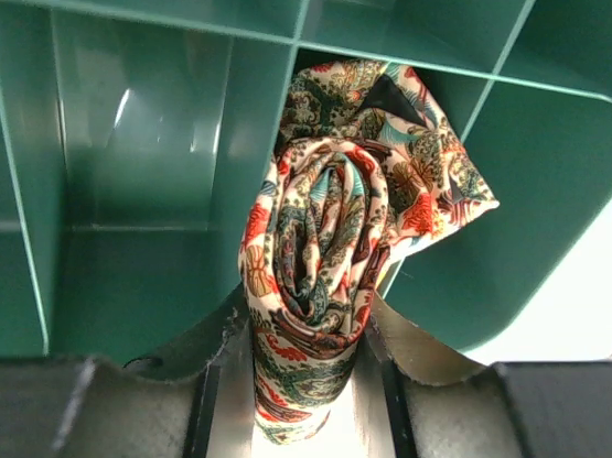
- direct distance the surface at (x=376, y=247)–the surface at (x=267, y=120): 47 mm
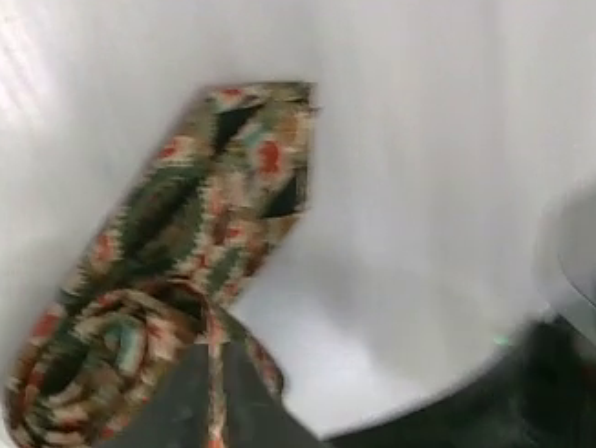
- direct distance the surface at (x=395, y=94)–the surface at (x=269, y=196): 90 mm
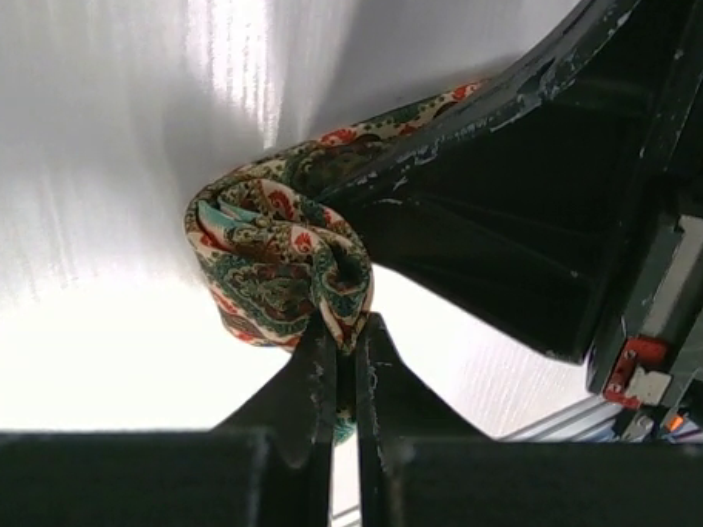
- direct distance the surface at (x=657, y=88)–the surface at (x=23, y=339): 160 mm
